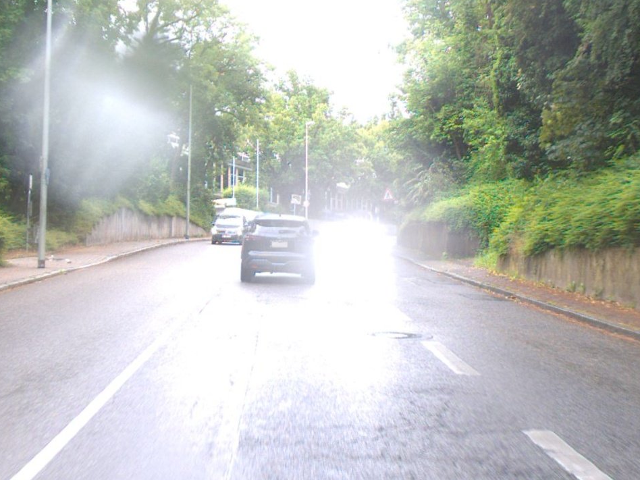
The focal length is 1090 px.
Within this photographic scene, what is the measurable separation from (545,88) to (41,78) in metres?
18.2

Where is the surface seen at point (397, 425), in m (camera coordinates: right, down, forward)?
(0.60, 1.35, 8.37)

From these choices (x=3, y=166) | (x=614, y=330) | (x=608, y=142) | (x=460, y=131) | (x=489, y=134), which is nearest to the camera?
(x=614, y=330)

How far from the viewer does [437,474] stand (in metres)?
6.89

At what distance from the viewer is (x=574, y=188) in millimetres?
24469

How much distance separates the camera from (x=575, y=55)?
24.7 metres

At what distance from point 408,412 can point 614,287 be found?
42.6 ft

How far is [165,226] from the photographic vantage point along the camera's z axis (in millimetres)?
66913

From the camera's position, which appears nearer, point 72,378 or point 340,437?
point 340,437

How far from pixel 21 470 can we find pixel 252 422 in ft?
7.11

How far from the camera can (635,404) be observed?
32.1 feet

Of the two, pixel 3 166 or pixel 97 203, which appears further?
pixel 97 203

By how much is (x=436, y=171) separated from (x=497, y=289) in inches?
972

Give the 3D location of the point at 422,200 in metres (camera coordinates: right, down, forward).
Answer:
(4.59, -1.70, 48.79)

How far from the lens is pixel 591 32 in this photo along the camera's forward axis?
21303 millimetres

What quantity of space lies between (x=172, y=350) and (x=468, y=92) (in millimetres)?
36440

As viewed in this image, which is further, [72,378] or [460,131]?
[460,131]

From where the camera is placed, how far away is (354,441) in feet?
25.5

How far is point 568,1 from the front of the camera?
2269cm

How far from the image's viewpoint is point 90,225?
4581 centimetres

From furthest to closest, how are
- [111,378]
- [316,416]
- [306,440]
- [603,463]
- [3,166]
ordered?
1. [3,166]
2. [111,378]
3. [316,416]
4. [306,440]
5. [603,463]

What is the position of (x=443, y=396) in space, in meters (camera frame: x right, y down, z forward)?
(1.11, 1.34, 9.82)

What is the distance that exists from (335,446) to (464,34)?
141 ft
